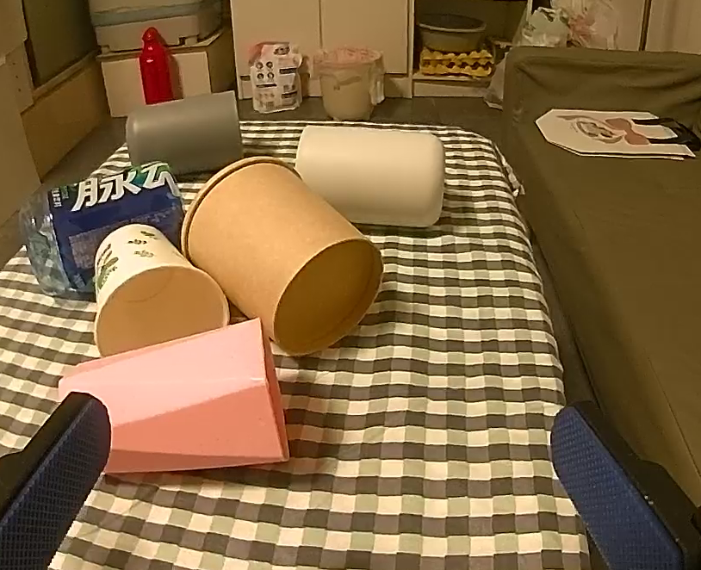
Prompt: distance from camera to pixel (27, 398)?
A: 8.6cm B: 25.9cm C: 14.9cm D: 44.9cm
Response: B: 25.9cm

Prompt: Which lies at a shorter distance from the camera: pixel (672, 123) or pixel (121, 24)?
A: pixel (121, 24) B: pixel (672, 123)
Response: B: pixel (672, 123)

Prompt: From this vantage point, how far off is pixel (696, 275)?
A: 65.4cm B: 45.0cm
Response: A: 65.4cm

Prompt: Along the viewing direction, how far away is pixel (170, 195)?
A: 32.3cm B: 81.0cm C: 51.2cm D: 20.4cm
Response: A: 32.3cm

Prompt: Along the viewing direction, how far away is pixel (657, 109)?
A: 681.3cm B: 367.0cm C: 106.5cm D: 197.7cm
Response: C: 106.5cm

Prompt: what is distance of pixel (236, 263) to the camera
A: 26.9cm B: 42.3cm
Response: A: 26.9cm

